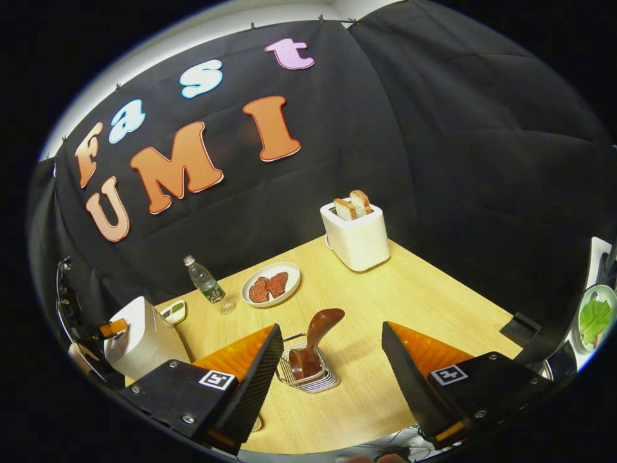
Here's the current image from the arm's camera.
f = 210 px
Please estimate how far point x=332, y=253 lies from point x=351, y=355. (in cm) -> 40.7 cm
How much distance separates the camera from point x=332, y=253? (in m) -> 0.674 m
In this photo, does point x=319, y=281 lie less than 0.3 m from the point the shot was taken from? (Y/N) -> N
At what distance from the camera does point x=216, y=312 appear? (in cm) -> 57.4 cm
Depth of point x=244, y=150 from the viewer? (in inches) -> 26.3 in
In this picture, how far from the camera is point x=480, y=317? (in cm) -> 25.6 cm
